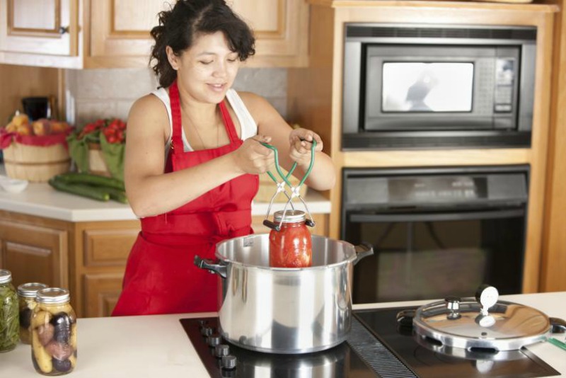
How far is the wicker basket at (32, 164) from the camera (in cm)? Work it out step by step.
Opposite edges: (3, 161), (70, 163)
Actual span ≈ 26.0 cm
Apparent span = √((70 − 3)² + (163 − 161)²) = 67 px
Focal length ≈ 860 px
Distance = focal length × actual span / apparent span = 860 × 26.0 / 67 = 333.7 cm
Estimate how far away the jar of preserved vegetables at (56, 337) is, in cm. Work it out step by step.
Opposite edges: (53, 287), (53, 375)
Actual span ≈ 15.2 cm
Apparent span = 375 − 287 = 88 px
Distance = focal length × actual span / apparent span = 860 × 15.2 / 88 = 148.5 cm
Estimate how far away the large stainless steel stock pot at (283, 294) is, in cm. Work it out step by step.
Opposite edges: (195, 257), (365, 257)
Actual span ≈ 31.5 cm
Apparent span = 365 − 195 = 170 px
Distance = focal length × actual span / apparent span = 860 × 31.5 / 170 = 159.4 cm
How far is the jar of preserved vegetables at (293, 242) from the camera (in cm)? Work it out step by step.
Opposite edges: (290, 210), (290, 268)
Actual span ≈ 10.8 cm
Apparent span = 268 − 210 = 58 px
Distance = focal length × actual span / apparent span = 860 × 10.8 / 58 = 160.1 cm
